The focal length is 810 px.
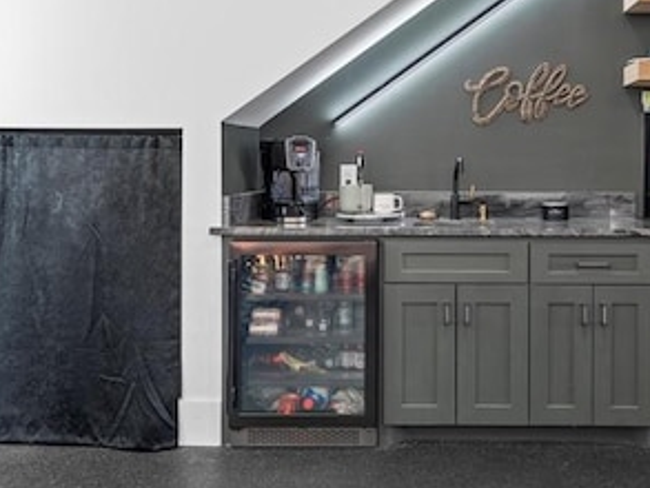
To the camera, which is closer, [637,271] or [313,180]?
[637,271]

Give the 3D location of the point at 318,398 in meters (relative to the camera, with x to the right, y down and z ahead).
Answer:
(-0.01, 0.68, 3.76)

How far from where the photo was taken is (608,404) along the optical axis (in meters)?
3.50

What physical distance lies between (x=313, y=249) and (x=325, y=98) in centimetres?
93

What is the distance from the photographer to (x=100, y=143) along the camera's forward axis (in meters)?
3.83

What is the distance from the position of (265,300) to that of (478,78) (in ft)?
5.21

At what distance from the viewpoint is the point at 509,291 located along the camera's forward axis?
3.55 metres

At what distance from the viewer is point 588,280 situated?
11.4ft

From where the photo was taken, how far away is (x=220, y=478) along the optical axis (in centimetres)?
349

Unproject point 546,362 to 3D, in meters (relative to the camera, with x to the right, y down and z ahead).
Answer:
(0.98, 0.53, 3.54)

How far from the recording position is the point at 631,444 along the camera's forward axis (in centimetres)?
354

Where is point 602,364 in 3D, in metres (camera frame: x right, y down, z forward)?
(1.22, 0.54, 3.50)

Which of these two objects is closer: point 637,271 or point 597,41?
point 637,271

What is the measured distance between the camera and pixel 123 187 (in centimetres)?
382

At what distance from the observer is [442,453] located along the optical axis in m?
3.60

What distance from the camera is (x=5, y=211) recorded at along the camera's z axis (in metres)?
3.94

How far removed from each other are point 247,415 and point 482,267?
1.23 metres

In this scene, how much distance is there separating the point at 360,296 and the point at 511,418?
859 mm

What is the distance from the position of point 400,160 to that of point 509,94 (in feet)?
2.22

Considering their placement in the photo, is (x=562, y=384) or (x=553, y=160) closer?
(x=562, y=384)

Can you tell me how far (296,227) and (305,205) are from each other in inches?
14.0
